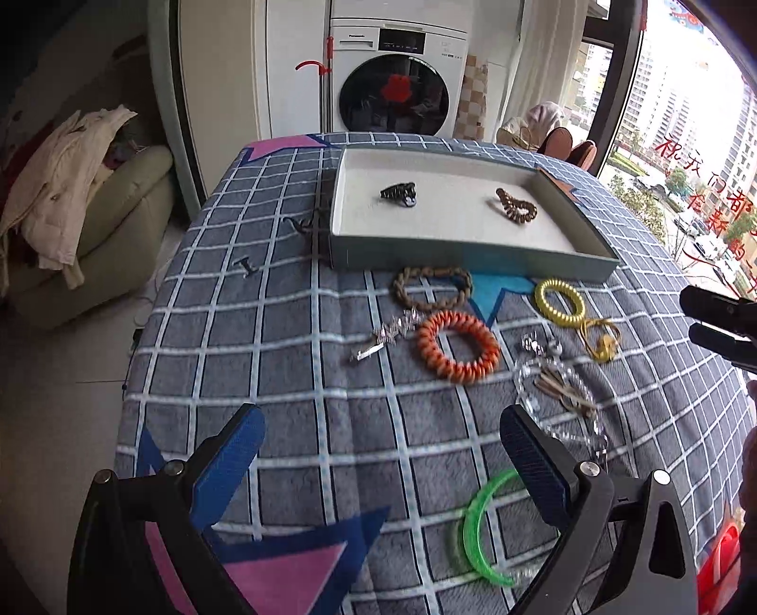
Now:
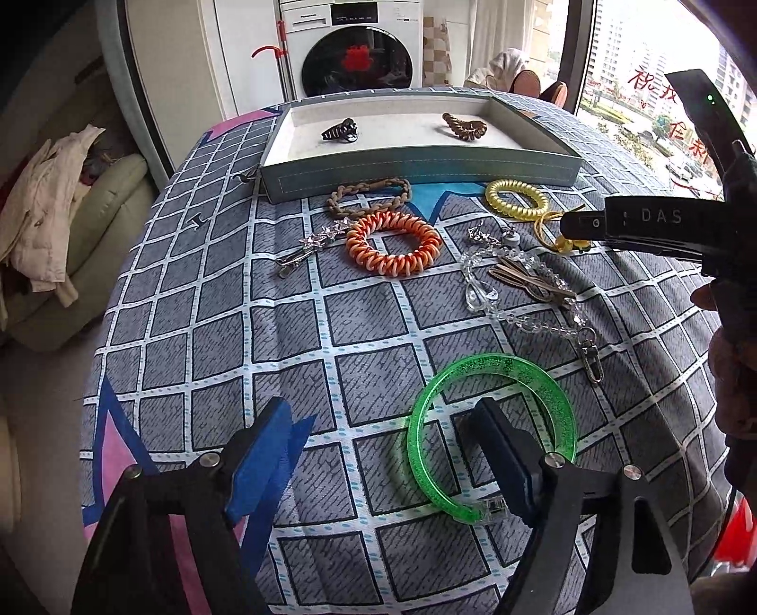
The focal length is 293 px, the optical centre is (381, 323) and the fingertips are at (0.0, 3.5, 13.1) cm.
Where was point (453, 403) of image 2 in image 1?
[498, 497]
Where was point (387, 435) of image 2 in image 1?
[448, 523]
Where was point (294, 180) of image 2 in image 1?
[362, 254]
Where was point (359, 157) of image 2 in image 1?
[430, 244]
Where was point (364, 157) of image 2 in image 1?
[433, 245]
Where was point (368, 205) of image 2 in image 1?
[434, 295]
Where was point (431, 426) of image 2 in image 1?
[481, 516]
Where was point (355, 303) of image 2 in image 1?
[425, 406]
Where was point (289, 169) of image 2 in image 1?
[360, 243]
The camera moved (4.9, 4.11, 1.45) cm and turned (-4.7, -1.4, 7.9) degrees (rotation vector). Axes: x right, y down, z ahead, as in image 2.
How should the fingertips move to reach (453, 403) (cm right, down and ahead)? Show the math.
Same point in image 1: (498, 497)
Lens distortion: too large to triangulate
Estimated depth: about 12.3 cm
Right of the camera: about 3.2 cm
Down from the camera: about 3.5 cm
From the fingertips = (right, down, depth) - fingertips = (3.2, 3.5, 12.3) - (0.0, 3.5, 13.1) = (3.2, 0.0, -0.8) cm
Would the fingertips close on that exact spot? maybe
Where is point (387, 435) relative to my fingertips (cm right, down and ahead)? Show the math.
Same point in image 1: (448, 523)
Lens distortion: too large to triangulate
Estimated depth: about 11.6 cm
Right of the camera: about 0.2 cm
Down from the camera: about 4.7 cm
From the fingertips = (right, down, depth) - fingertips = (0.2, 4.7, 11.6) - (0.0, 3.5, 13.1) = (0.2, 1.2, -1.5) cm
Would the fingertips close on that exact spot? yes
